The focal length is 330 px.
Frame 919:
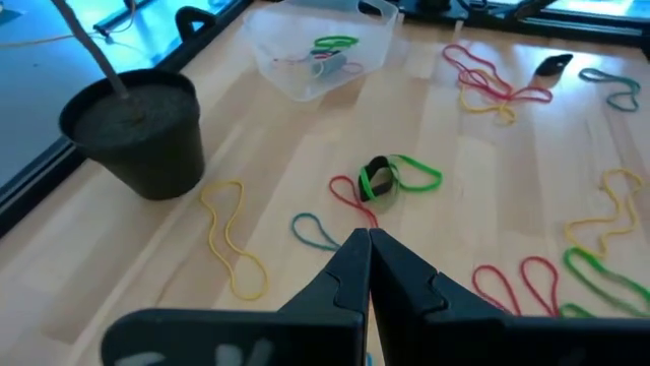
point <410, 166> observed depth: 38.5 cm
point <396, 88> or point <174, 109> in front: point <174, 109>
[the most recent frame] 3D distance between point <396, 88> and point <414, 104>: 4.4 cm
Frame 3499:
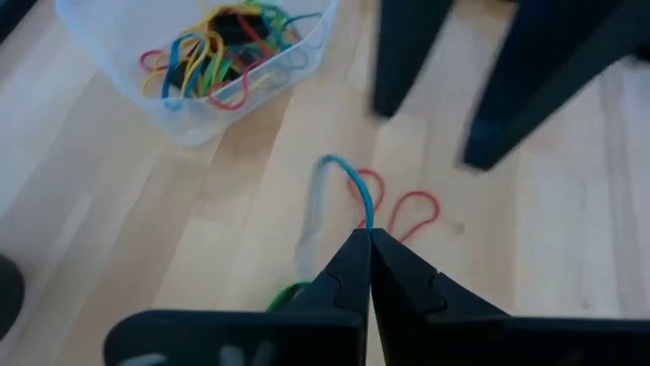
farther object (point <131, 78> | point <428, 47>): point <131, 78>
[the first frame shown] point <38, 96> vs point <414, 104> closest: point <414, 104>
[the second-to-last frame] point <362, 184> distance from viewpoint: 34.3 cm
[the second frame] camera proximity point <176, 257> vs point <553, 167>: point <176, 257>
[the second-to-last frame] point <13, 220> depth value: 33.6 cm
